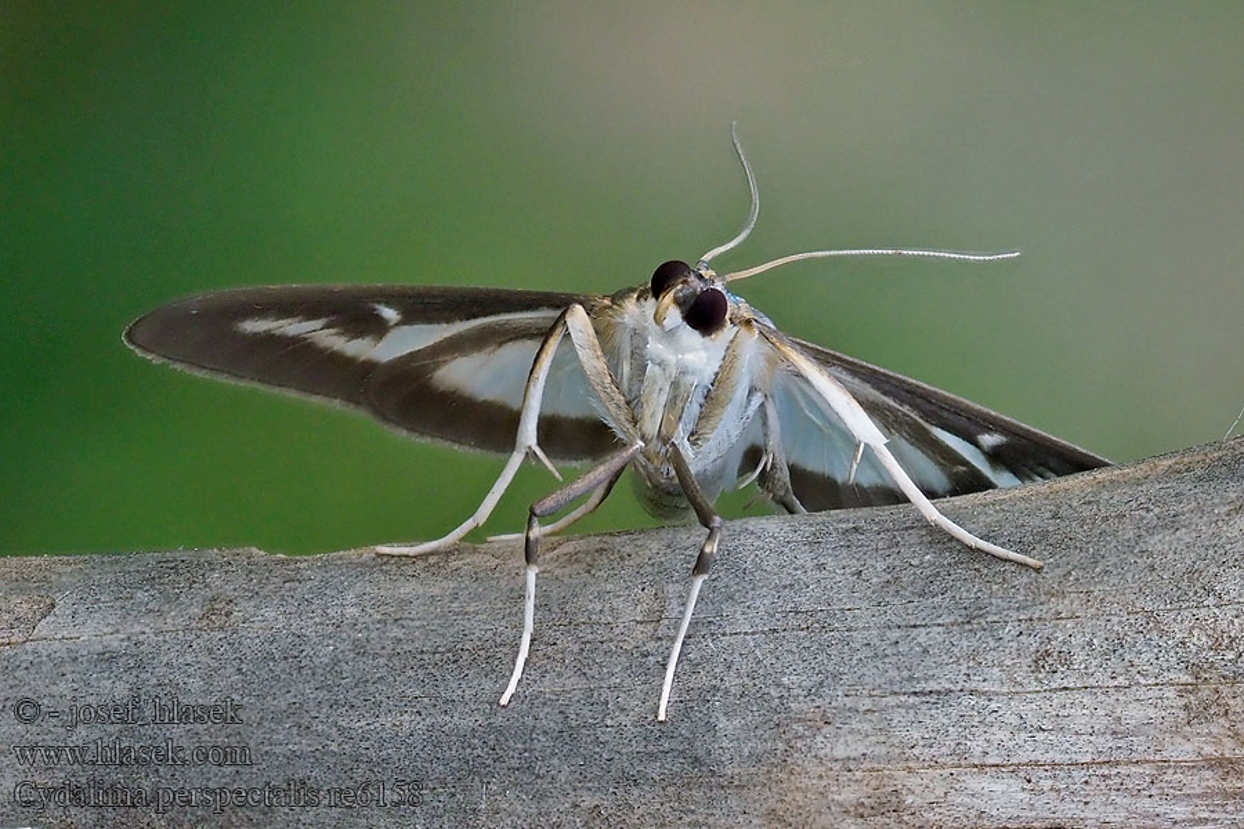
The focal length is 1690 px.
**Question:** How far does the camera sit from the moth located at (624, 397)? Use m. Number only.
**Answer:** 0.059

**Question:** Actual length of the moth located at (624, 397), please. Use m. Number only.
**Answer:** 0.036

